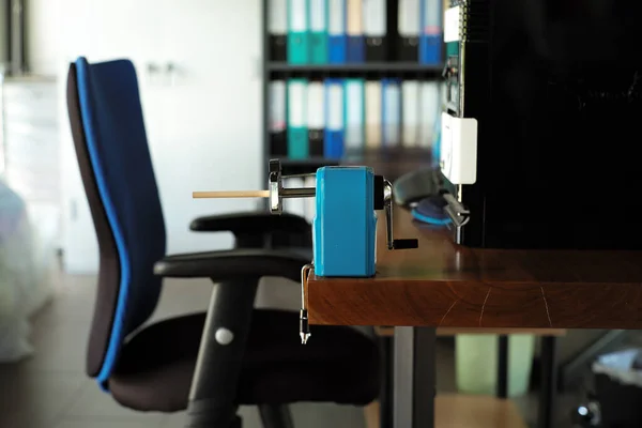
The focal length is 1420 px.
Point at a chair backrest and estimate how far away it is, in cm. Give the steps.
Pixel: (116, 202)
Edges: (106, 385), (109, 61)
Size in pixels = sqrt((109 - 106)**2 + (385 - 61)**2) = 324 px
True size ~ 54.2 cm
Depth = focal length * true size / size in pixels = 1420 * 54.2 / 324 = 237.5 cm
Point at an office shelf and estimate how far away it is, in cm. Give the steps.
Pixel: (355, 69)
Edges: (268, 66), (441, 69)
Size in pixels = sqrt((441 - 268)**2 + (69 - 66)**2) = 173 px
True size ~ 60.4 cm
Depth = focal length * true size / size in pixels = 1420 * 60.4 / 173 = 495.8 cm
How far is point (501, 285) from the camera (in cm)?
182.2
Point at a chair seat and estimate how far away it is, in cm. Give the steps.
Pixel: (261, 367)
Edges: (118, 365), (377, 363)
Size in pixels = sqrt((377 - 118)**2 + (365 - 363)**2) = 259 px
True size ~ 43.0 cm
Depth = focal length * true size / size in pixels = 1420 * 43.0 / 259 = 235.8 cm
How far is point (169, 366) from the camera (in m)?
2.362
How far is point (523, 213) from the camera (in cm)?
204.4
